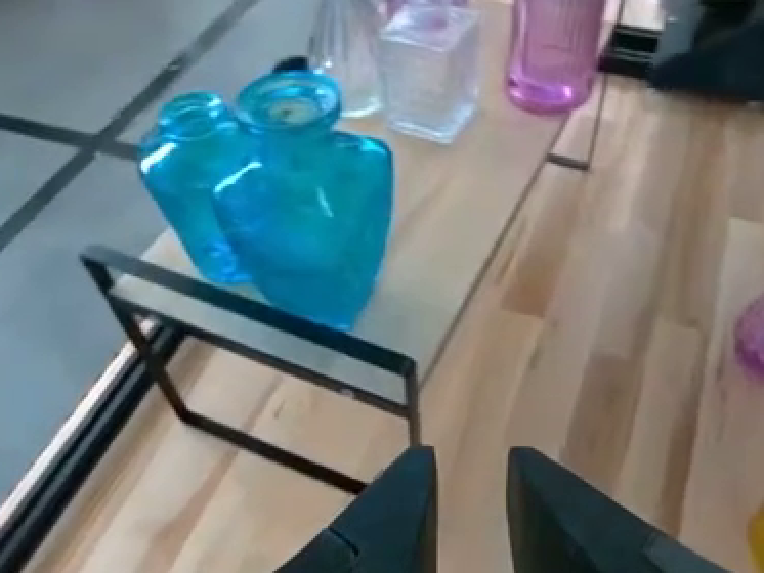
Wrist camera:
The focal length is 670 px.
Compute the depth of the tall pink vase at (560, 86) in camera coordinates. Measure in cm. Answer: About 46.3 cm.
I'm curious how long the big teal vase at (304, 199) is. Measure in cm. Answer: About 11.3 cm.
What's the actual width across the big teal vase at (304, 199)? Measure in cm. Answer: About 8.0 cm.
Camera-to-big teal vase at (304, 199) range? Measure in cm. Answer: About 29.1 cm.
